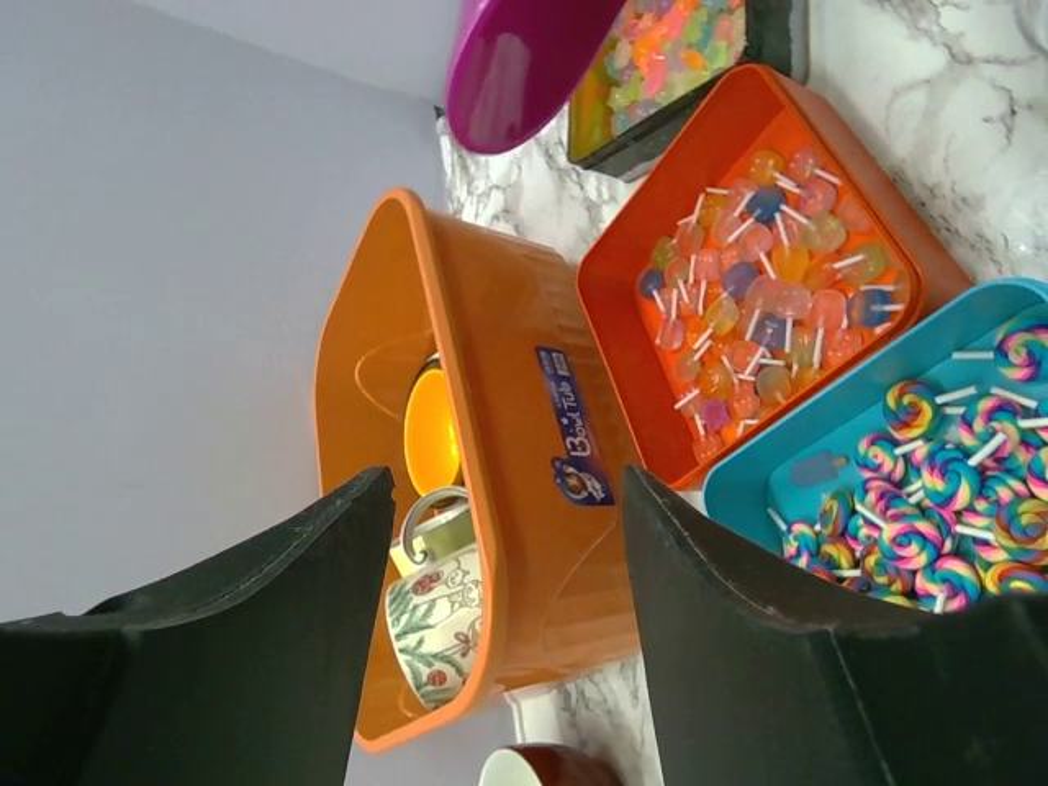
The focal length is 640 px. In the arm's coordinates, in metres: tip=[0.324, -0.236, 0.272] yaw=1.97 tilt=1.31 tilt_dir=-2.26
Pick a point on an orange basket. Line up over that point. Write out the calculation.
Orange basket: pixel (467, 293)
Going straight down, the gripper lands at: (1003, 488)
Error right in the picture ≈ -0.244 m
Error up in the picture ≈ 0.132 m
Picture right, in the arm's axes = (cos(yaw), sin(yaw)) = (cos(1.97), sin(1.97)) = (-0.389, 0.921)
Picture up, in the arm's axes = (-sin(yaw), cos(yaw)) = (-0.921, -0.389)
Move = error right · picture right + error up · picture up = -0.244 · (-0.389, 0.921) + 0.132 · (-0.921, -0.389) = (-0.027, -0.276) m
Target = tip + move = (0.324, -0.236) + (-0.027, -0.276) = (0.297, -0.512) m
Length of the move = √((-0.027)² + (-0.276)²) = 0.277 m
Lined up to begin with (within 0.02 m)? 0.277 ≥ 0.02, so no
